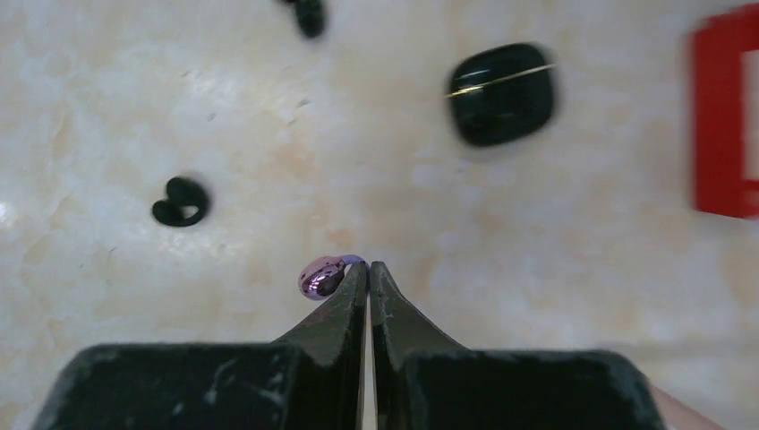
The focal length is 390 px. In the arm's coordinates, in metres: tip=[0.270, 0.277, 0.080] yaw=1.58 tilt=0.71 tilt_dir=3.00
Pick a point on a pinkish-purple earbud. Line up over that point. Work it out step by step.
Pinkish-purple earbud: at (322, 275)
Going straight down, the gripper lands at: (357, 236)
Offset right in the picture ≈ -0.018 m
Offset up in the picture ≈ 0.001 m
Picture right, in the arm's axes = (cos(yaw), sin(yaw)) = (cos(1.58), sin(1.58)) = (-0.009, 1.000)
Picture up, in the arm's axes = (-sin(yaw), cos(yaw)) = (-1.000, -0.009)
Move = offset right · picture right + offset up · picture up = -0.018 · (-0.009, 1.000) + 0.001 · (-1.000, -0.009) = (-0.001, -0.018) m
Goal = tip + move = (0.270, 0.277) + (-0.001, -0.018) = (0.269, 0.259) m
Length of the move = √((-0.001)² + (-0.018)²) = 0.018 m
Already lined up (within 0.02 m)? 0.018 < 0.02, so yes
